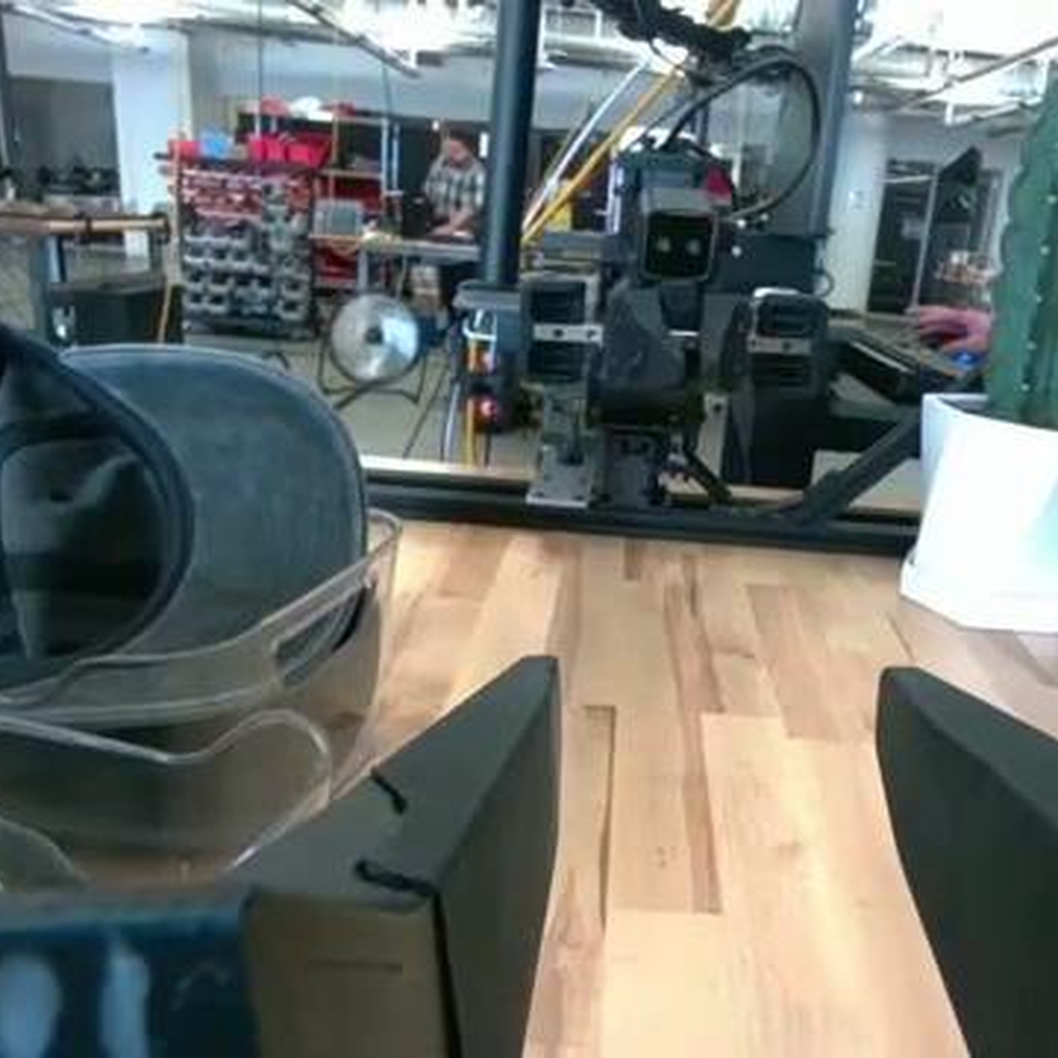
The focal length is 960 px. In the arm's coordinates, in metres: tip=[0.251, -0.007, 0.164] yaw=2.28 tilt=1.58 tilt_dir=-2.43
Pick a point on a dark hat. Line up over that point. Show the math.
Dark hat: at (80, 545)
Going straight down, the gripper lands: below the image
Gap right in the image ≈ -0.211 m
Gap up in the image ≈ 0.225 m
Image right, in the arm's axes = (cos(yaw), sin(yaw)) = (cos(2.28), sin(2.28)) = (-0.651, 0.759)
Image up, in the arm's axes = (-sin(yaw), cos(yaw)) = (-0.759, -0.651)
Move = gap right × image right + gap up × image up = -0.211 × (-0.651, 0.759) + 0.225 × (-0.759, -0.651) = (-0.033, -0.307) m
Goal = tip + move = (0.251, -0.007) + (-0.033, -0.307) = (0.218, -0.314) m
Length of the move = √((-0.033)² + (-0.307)²) = 0.309 m
Already lined up (within 0.02 m)? 0.309 ≥ 0.02, so no
